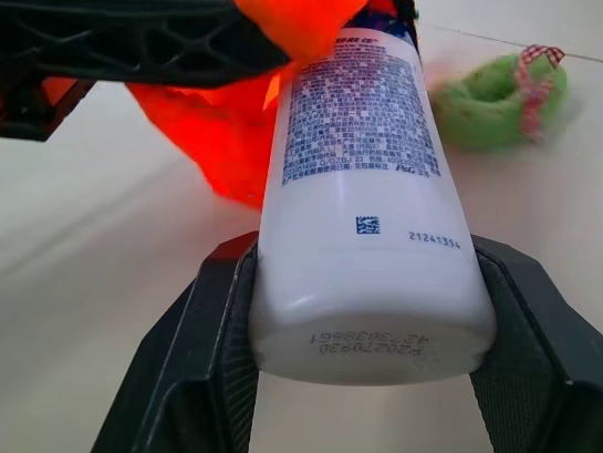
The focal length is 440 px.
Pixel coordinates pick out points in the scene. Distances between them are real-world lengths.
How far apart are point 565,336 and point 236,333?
4.7 centimetres

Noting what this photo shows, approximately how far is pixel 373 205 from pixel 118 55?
0.066m

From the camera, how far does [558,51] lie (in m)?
0.227

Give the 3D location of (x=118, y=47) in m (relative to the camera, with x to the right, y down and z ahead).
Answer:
(-0.040, -0.039, 0.096)

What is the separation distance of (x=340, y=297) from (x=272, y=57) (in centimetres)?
5.8

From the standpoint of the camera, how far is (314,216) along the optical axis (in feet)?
0.255

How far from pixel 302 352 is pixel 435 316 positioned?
0.023m

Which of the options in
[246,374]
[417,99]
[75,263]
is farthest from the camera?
[75,263]

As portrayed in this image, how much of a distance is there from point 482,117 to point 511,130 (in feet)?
0.044

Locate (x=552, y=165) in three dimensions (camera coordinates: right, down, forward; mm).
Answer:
(101, -25, 172)

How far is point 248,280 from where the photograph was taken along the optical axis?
0.257 feet

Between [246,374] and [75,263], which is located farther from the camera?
[75,263]

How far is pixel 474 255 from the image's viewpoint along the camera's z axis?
0.258 feet

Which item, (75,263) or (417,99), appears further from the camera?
(75,263)

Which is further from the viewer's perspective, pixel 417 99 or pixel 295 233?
pixel 417 99

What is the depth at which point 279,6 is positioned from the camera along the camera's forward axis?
88 mm

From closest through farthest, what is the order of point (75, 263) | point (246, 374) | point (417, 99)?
point (246, 374)
point (417, 99)
point (75, 263)

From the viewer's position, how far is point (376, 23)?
0.406 ft

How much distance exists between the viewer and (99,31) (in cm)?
9.3

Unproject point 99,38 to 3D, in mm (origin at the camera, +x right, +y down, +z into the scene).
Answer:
(-44, -41, 94)

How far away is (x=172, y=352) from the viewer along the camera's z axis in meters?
0.061

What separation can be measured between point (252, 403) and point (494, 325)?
4.3 cm

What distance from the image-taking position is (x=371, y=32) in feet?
0.390
